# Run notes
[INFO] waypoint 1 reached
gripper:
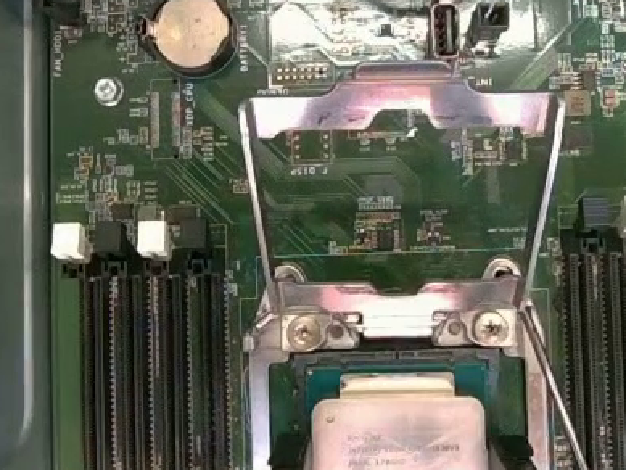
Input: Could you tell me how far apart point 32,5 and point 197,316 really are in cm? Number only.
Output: 9.1
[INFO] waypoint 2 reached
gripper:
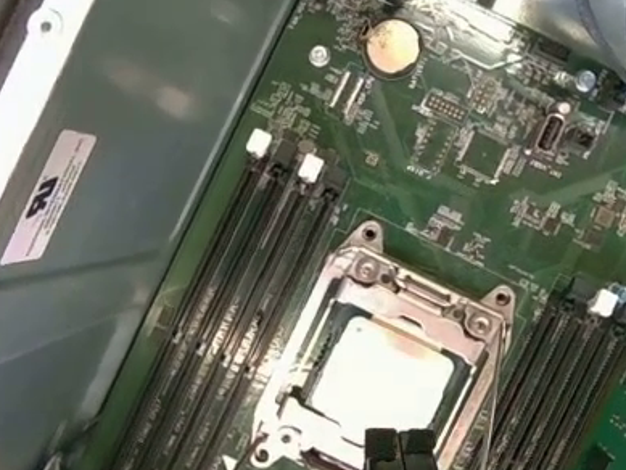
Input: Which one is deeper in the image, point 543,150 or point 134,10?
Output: point 543,150
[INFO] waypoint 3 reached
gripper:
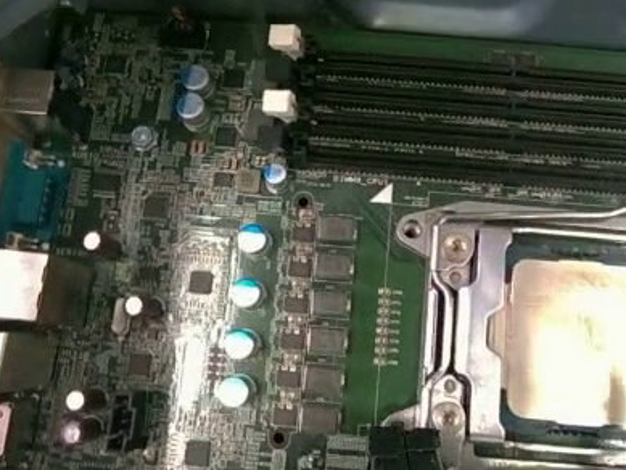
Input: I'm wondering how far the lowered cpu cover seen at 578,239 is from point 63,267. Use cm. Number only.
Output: 13.9
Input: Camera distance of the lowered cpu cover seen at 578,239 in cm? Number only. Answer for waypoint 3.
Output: 17.6
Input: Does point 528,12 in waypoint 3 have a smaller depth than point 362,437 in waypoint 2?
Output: Yep.
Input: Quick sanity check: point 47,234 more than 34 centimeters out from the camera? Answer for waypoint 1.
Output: Nope.
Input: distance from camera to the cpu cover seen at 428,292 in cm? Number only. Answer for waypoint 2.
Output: 23.4
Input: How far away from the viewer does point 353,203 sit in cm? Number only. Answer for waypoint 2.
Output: 24.1
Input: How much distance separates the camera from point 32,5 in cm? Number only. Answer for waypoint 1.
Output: 16.9
